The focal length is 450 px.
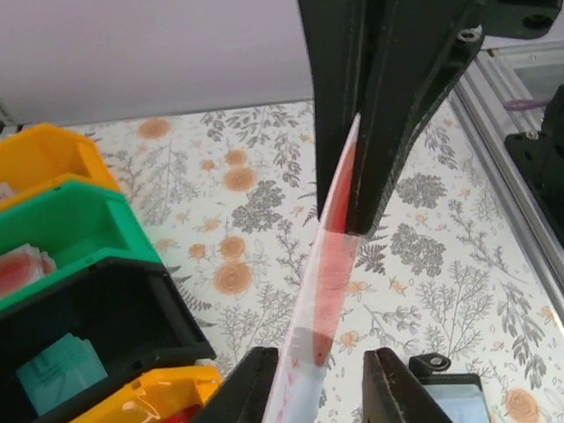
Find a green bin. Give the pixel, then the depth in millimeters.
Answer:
(37, 237), 507 millimeters

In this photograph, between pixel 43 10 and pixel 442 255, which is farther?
pixel 43 10

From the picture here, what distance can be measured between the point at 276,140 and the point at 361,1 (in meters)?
0.537

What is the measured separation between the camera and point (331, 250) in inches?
3.86

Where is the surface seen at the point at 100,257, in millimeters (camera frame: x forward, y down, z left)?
(429, 42, 166)

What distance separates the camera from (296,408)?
83mm

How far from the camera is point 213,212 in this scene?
0.556 metres

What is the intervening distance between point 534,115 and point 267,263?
433 millimetres

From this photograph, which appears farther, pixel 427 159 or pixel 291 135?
pixel 291 135

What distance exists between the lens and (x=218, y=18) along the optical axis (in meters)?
0.658

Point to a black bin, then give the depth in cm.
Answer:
(68, 348), 43.9 cm

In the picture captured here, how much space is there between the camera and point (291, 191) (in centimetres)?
56.6

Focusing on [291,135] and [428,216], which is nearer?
[428,216]

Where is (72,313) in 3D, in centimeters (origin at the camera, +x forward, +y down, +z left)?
(44.0, 9.6, 19.6)

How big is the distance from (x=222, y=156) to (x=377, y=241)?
0.244 metres

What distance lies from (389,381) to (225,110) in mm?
710

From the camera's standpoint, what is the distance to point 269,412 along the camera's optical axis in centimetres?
8.1

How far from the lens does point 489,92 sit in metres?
0.652

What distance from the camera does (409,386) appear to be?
0.232ft
